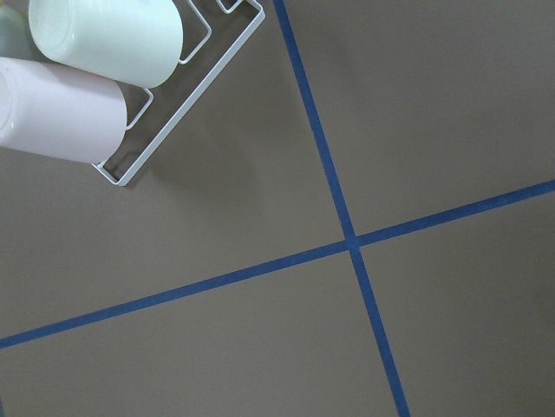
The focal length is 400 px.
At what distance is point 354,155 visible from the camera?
380 millimetres

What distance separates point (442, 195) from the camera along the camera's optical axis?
14.39 inches

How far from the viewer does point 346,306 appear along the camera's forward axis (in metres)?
0.374

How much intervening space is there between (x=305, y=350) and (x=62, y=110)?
0.283 meters

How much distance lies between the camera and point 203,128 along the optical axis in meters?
0.404

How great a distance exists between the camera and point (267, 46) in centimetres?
39.8

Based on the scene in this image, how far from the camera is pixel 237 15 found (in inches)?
15.70

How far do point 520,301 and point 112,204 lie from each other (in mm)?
397

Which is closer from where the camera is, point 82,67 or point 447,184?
point 82,67

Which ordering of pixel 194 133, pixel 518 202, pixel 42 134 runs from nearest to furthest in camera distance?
pixel 42 134 → pixel 518 202 → pixel 194 133

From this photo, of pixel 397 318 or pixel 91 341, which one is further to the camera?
pixel 91 341

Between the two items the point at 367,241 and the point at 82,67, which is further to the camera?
the point at 367,241

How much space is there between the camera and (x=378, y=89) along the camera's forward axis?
37.9cm

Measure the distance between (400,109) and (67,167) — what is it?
344mm

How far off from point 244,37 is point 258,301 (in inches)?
10.15

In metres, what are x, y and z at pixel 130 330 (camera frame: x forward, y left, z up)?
(0.406, 0.148, -0.120)

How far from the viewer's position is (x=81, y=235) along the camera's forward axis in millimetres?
420

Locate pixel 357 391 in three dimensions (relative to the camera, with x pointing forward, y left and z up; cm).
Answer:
(36.8, -7.3, -16.5)

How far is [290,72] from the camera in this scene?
15.47 inches

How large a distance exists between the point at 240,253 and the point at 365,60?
21.9 cm

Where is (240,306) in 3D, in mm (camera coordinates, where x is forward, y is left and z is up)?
(390, 36, -92)

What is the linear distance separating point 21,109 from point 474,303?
38.2 centimetres

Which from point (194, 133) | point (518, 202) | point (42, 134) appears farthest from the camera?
point (194, 133)
